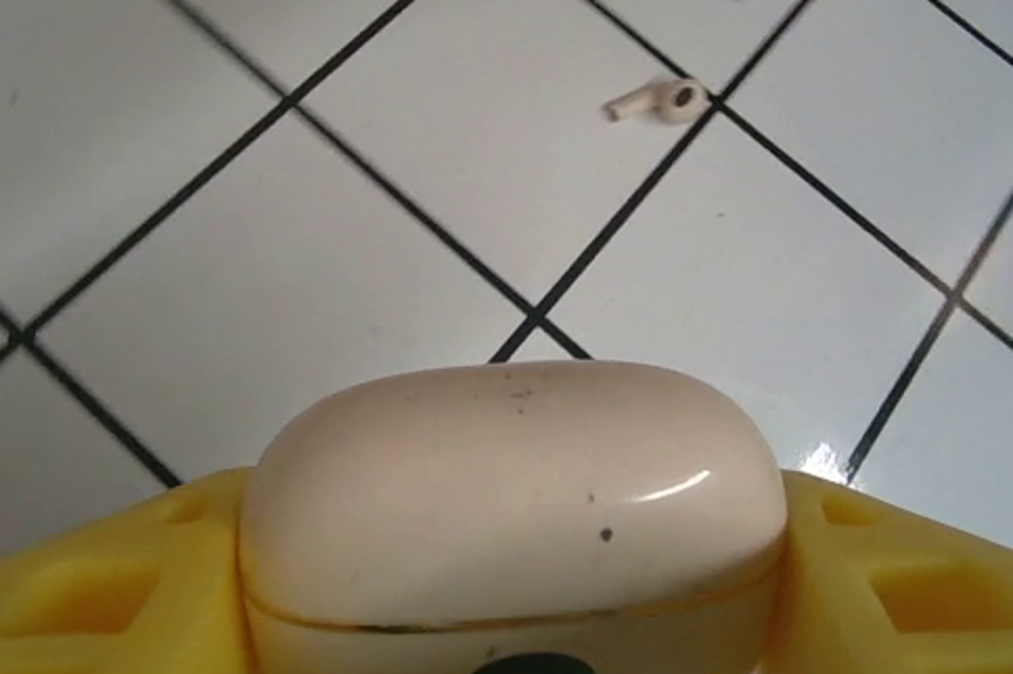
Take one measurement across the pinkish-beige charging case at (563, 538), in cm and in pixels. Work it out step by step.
True size ≈ 4.9 cm
Edge pixels: (239, 538), (783, 538)
Size in the image = 783 − 239 = 544 px
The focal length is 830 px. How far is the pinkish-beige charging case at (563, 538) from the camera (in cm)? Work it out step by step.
Distance from the camera = focal length × true size / size in the image = 830 × 4.9 / 544 = 7.5 cm
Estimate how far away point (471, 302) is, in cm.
24.3
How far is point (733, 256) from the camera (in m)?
0.262
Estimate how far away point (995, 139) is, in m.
0.295
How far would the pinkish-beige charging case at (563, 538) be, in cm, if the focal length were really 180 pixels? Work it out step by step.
Distance from the camera = focal length × true size / size in the image = 180 × 4.9 / 544 = 1.6 cm
